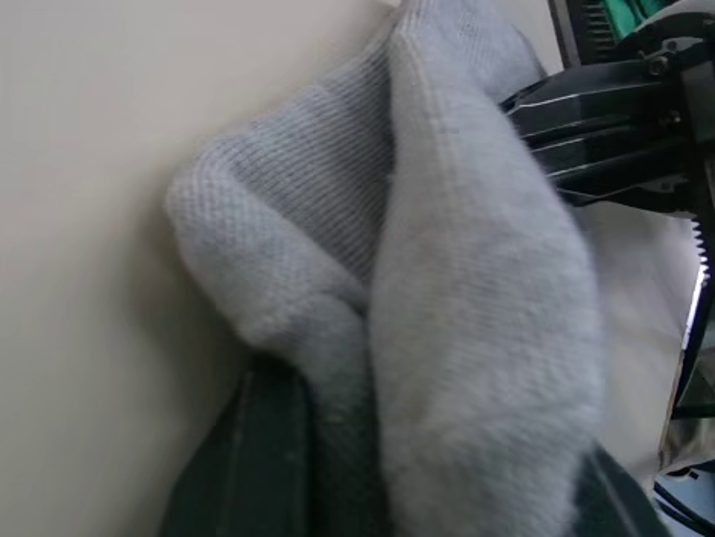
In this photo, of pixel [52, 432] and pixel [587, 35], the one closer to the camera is pixel [52, 432].
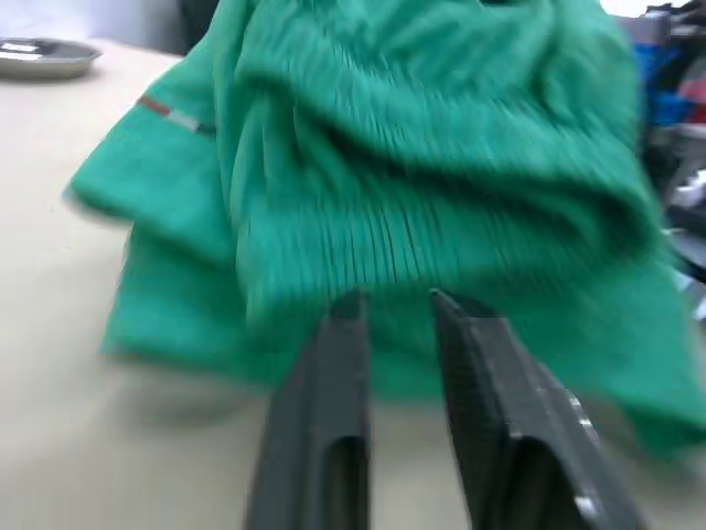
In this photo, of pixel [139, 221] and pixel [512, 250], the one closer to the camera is pixel [512, 250].
